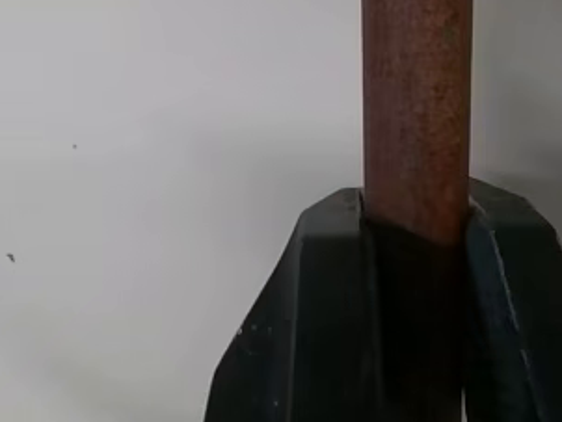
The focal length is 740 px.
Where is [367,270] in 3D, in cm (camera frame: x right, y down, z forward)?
(0.9, 0.6, 7.2)

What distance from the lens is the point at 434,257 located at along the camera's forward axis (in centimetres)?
7.8

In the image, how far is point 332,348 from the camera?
6.5cm

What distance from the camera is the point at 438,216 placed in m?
0.078

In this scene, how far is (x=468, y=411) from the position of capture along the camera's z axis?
80mm

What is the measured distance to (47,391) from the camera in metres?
0.143

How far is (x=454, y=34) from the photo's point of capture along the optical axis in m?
0.073

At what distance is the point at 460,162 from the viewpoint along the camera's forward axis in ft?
0.255

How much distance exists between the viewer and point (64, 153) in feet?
0.437

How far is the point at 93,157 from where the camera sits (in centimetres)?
13.1
